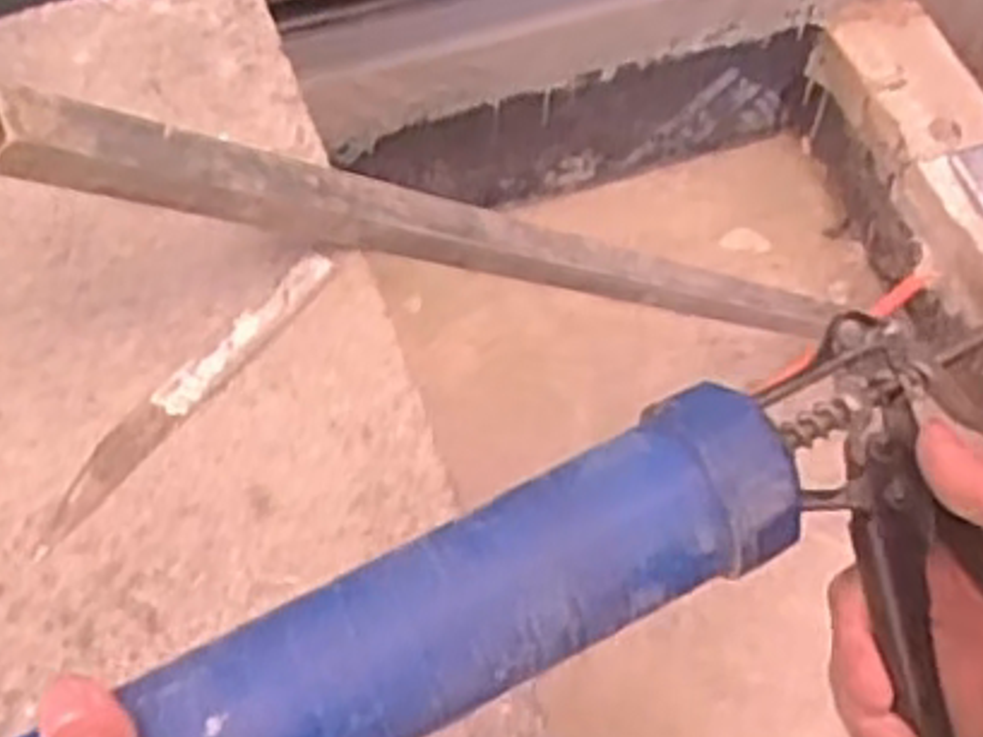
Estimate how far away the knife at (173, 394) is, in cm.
77.0
